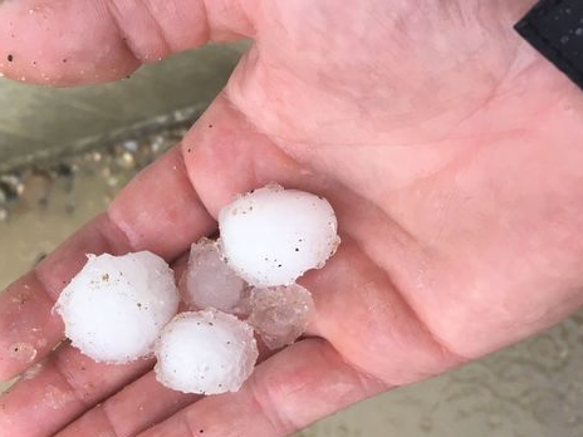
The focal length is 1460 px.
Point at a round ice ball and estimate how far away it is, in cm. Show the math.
Pixel: (118, 305)
Opposite edges: (70, 339), (171, 269)
Span in the image = sqrt((171 - 70)**2 + (339 - 269)**2) = 123 px
True span ~ 3.0 cm
Depth = focal length * true span / span in the image = 1460 * 3.0 / 123 = 35.6 cm
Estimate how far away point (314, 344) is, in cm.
36.6
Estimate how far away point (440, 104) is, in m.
0.335
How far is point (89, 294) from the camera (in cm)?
35.5
